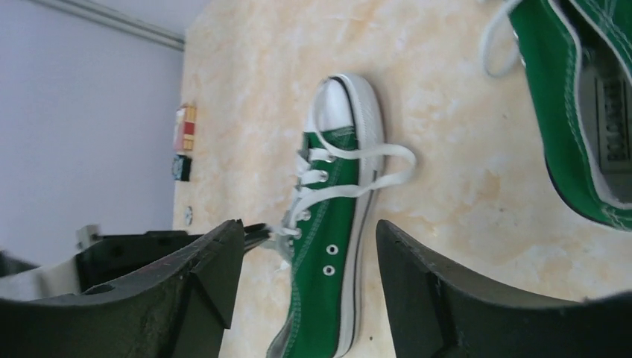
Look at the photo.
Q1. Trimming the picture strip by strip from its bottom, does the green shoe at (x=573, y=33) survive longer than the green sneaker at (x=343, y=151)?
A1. Yes

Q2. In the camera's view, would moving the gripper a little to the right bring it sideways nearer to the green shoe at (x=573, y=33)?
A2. Yes

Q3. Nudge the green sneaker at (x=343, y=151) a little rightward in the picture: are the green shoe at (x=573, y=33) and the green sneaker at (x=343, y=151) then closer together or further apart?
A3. Closer together

